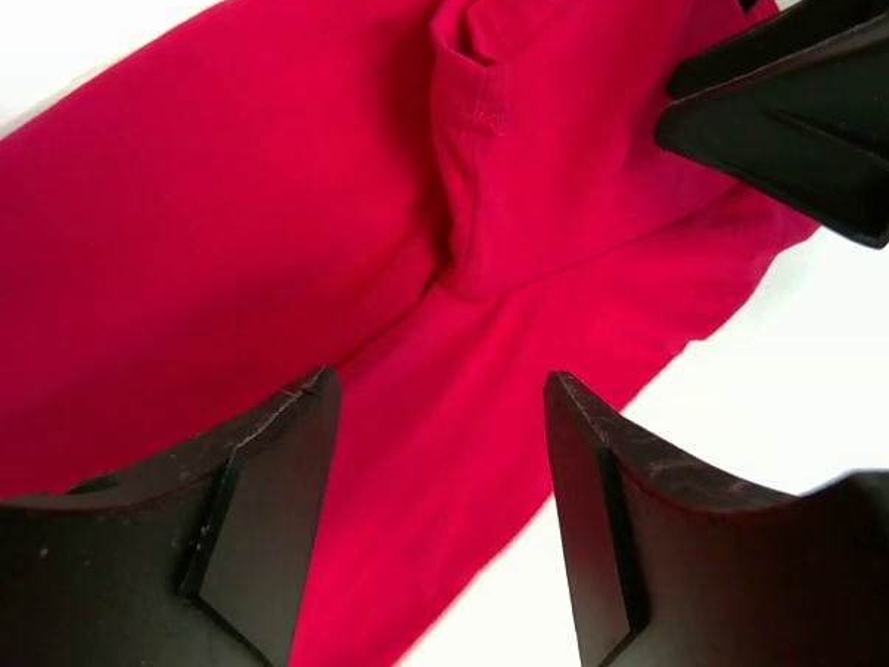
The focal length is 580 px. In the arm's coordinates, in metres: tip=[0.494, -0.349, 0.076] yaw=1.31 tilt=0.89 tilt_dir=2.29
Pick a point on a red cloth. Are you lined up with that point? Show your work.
Red cloth: at (305, 183)
Going straight down, the gripper lands at: (370, 351)
Offset right in the image ≈ -0.017 m
Offset up in the image ≈ 0.051 m
Image right, in the arm's axes = (cos(yaw), sin(yaw)) = (cos(1.31), sin(1.31)) = (0.258, 0.966)
Image up, in the arm's axes = (-sin(yaw), cos(yaw)) = (-0.966, 0.258)
Move = offset right × image right + offset up × image up = -0.017 × (0.258, 0.966) + 0.051 × (-0.966, 0.258) = (-0.054, -0.003) m
New position = tip + move = (0.494, -0.349) + (-0.054, -0.003) = (0.440, -0.352) m
Distance to move = √((-0.054)² + (-0.003)²) = 0.054 m
Lined up (within 0.02 m)? 0.054 ≥ 0.02, so no
